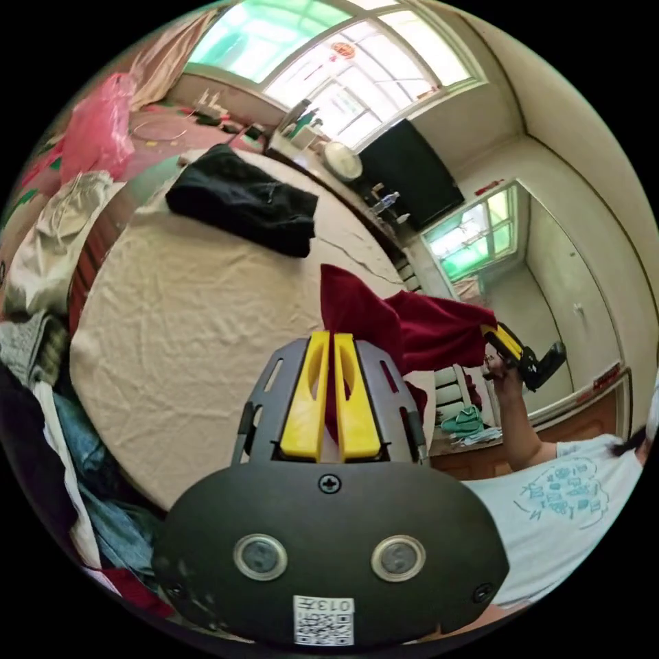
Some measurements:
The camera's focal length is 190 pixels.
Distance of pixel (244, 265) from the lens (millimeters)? 350 millimeters
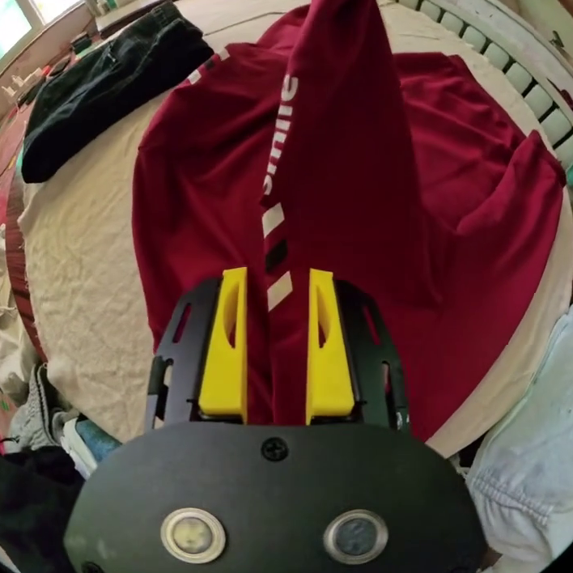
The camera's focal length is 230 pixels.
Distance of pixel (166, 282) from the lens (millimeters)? 184 millimeters
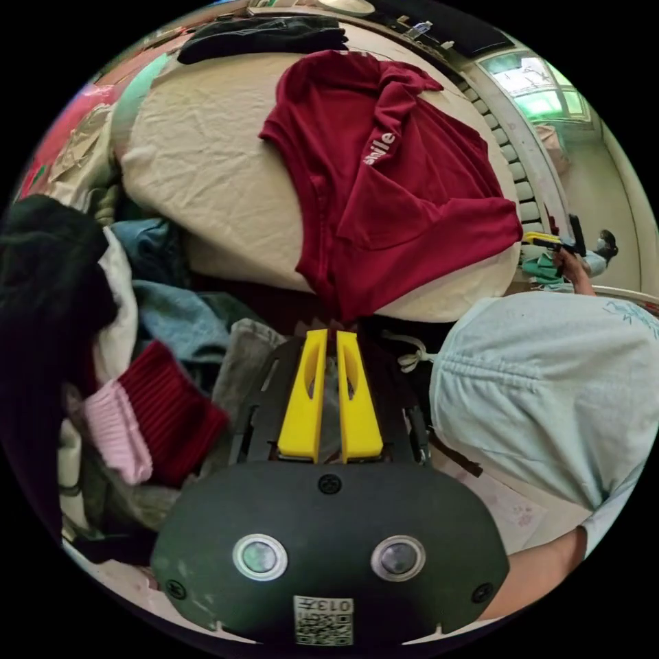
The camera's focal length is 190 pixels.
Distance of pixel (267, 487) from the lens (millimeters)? 44 millimeters
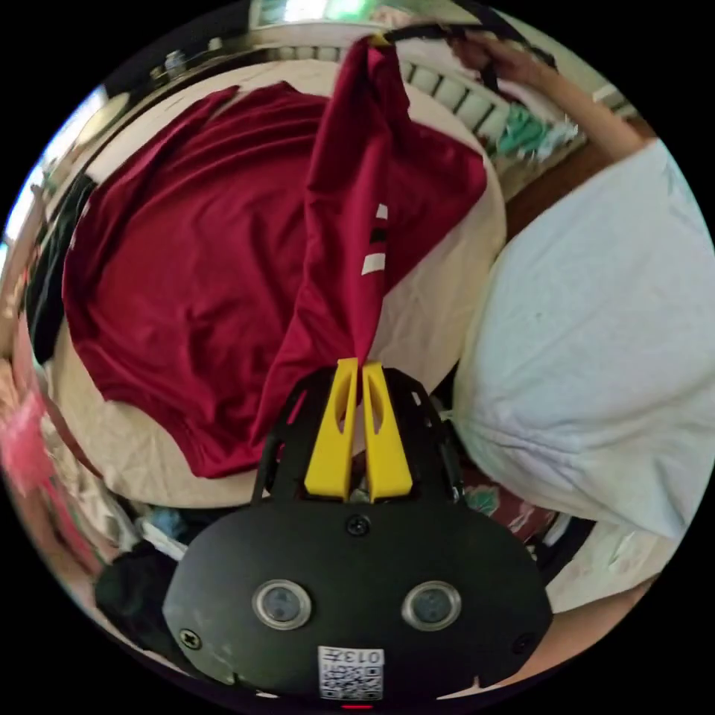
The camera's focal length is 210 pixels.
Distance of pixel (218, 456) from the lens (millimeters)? 182 millimeters
